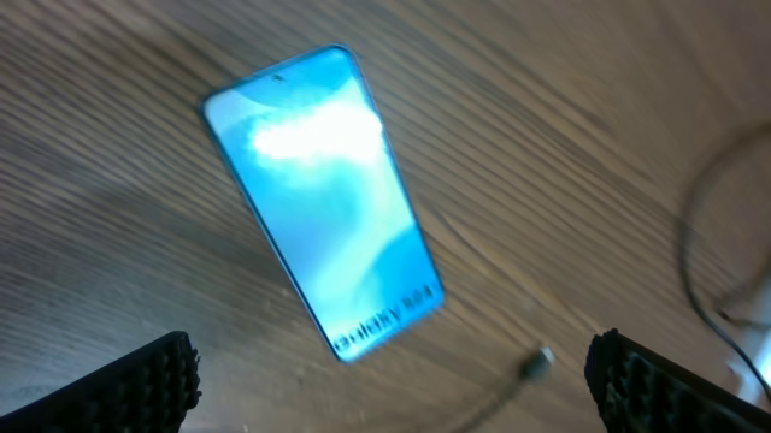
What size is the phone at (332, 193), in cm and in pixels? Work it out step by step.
Physical size ≈ 15.5 cm
Edges: (269, 68), (400, 329)
Apparent size = √((400 − 269)² + (329 − 68)²) = 292 px
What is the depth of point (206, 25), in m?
0.17
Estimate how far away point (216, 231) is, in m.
0.19
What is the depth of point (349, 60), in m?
0.19
